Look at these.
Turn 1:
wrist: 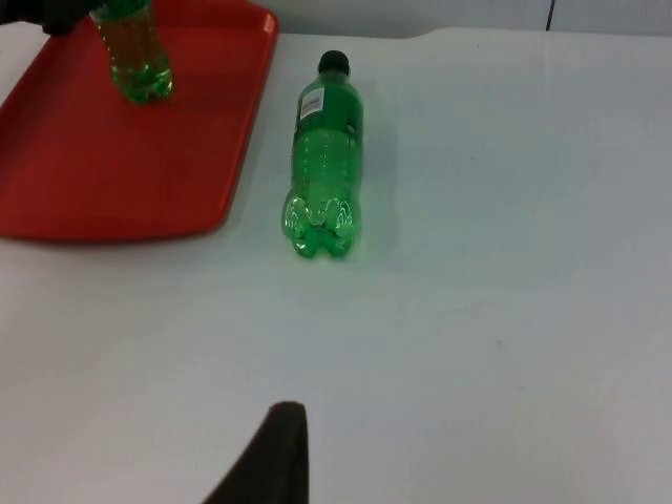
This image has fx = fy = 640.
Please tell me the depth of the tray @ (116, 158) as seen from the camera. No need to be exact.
601 mm
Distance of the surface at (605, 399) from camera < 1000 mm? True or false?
true
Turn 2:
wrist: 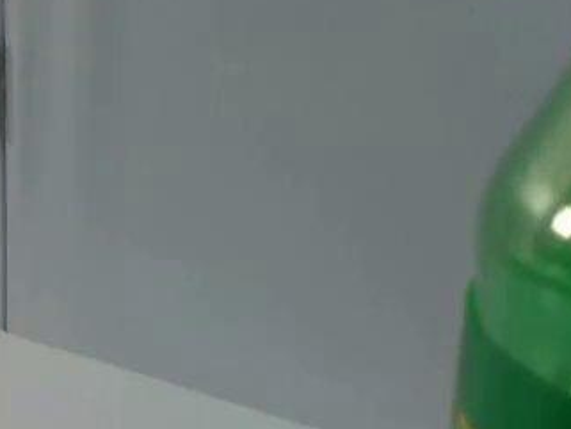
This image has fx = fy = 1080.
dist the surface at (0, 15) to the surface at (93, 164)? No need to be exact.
81 mm
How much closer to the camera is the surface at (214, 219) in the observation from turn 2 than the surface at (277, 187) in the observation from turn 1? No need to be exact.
122 mm
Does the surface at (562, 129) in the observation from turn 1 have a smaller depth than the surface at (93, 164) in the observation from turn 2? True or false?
false
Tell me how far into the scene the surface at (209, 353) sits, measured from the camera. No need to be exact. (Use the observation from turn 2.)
458 mm
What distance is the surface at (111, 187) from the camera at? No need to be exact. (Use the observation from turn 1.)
575 mm
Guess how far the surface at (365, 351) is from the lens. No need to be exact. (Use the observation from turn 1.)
453 mm
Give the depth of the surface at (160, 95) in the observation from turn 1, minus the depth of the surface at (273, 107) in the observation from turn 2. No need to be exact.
233 mm
